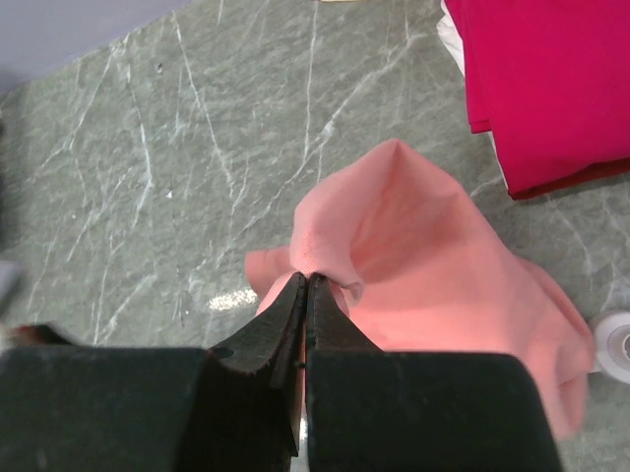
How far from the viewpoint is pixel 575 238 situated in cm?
35.2

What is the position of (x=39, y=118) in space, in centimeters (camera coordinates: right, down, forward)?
(-47.1, -19.3, 63.7)

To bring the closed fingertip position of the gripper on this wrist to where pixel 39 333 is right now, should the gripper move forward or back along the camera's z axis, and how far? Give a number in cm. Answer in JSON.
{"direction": "forward", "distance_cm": 10.4}

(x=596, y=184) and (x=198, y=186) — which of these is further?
(x=198, y=186)

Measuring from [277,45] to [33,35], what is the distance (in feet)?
1.301

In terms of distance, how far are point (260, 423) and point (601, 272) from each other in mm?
383

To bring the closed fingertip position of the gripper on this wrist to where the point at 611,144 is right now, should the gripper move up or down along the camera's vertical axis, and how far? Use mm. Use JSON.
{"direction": "up", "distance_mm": 88}

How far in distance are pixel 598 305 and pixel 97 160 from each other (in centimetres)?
65.0

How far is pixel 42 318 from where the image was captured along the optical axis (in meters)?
0.560

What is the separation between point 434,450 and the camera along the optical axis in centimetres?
2.9

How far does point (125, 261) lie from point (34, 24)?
384mm

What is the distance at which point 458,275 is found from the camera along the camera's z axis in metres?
0.297

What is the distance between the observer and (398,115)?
429 mm

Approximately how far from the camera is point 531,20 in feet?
1.036

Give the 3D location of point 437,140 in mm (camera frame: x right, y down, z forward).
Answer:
(122, -100, 409)

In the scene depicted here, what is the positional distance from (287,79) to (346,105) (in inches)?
3.58

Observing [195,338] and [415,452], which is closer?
[415,452]

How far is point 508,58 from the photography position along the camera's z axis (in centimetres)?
32.3

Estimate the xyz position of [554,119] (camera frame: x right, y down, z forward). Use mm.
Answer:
(188, -93, 310)

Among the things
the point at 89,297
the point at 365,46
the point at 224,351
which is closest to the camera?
the point at 224,351

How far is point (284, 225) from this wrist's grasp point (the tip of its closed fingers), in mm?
308

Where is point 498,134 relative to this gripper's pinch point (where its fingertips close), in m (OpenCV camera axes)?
(0.157, -0.105, 0.182)

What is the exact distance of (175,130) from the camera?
53.3cm

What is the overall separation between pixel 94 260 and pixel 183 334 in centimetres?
19.0

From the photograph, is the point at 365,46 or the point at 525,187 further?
the point at 365,46

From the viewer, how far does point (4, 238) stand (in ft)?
2.027

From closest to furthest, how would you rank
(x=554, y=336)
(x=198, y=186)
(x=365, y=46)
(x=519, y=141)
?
(x=554, y=336)
(x=519, y=141)
(x=365, y=46)
(x=198, y=186)
